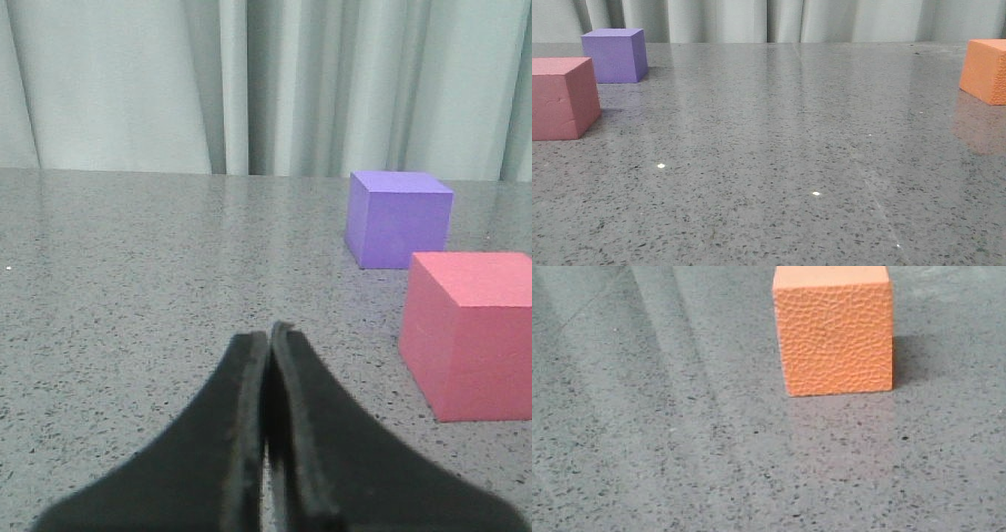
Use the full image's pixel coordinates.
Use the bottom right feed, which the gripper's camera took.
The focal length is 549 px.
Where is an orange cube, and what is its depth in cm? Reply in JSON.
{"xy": [833, 322], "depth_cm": 28.2}
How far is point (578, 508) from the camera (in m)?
0.234
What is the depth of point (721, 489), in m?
0.239
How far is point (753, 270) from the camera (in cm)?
52.3
